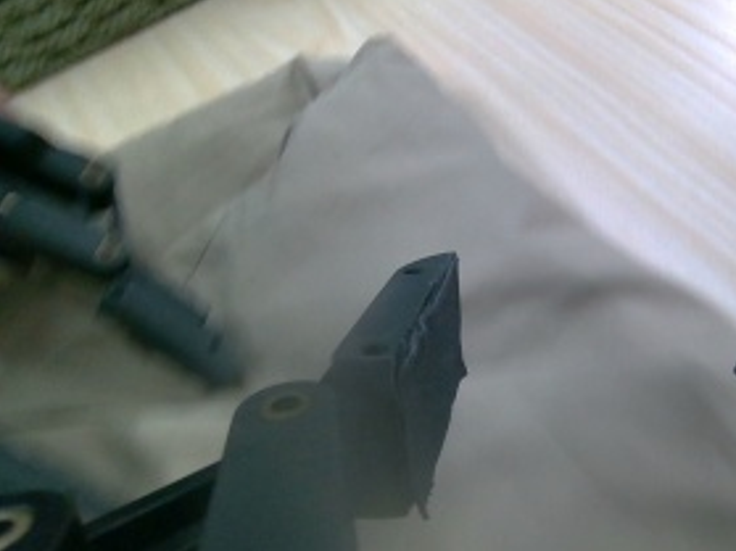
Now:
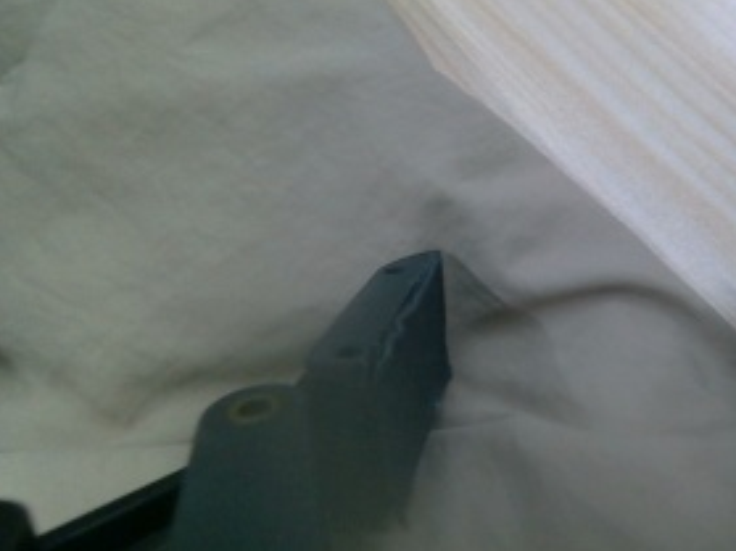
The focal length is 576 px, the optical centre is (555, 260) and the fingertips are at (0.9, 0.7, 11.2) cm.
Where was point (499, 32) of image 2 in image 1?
[548, 128]
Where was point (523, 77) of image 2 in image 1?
[565, 156]
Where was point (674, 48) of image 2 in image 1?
[669, 132]
